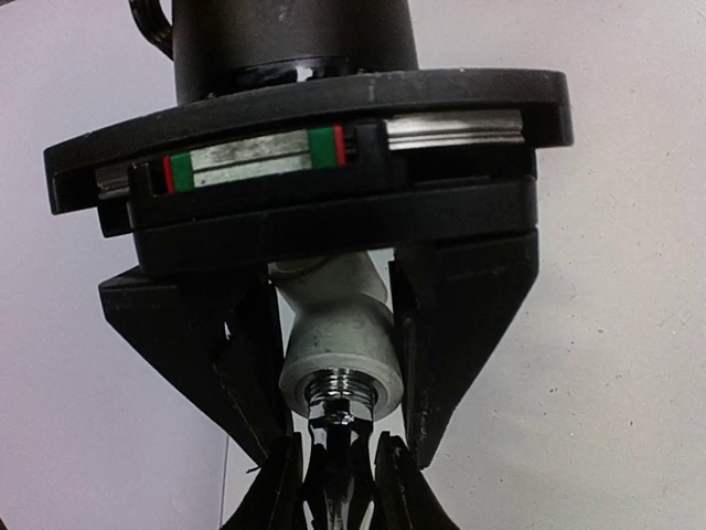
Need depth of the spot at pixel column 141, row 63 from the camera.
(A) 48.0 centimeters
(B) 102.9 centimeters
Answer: (A)
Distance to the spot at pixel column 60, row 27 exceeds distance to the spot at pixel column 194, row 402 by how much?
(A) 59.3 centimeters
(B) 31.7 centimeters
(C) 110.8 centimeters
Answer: (B)
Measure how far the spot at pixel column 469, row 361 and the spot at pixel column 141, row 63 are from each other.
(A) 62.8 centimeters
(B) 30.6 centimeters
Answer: (A)
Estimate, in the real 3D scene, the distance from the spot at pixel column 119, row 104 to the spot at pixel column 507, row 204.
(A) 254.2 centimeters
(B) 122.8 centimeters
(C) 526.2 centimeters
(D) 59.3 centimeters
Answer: (D)
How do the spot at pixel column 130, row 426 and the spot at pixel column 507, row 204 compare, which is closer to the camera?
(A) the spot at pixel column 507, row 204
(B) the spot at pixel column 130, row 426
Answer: (A)
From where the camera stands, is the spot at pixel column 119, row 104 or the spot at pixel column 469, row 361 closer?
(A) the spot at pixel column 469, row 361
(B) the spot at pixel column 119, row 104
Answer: (A)
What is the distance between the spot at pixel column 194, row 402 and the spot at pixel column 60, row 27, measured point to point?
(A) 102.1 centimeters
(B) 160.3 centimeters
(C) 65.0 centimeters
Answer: (C)
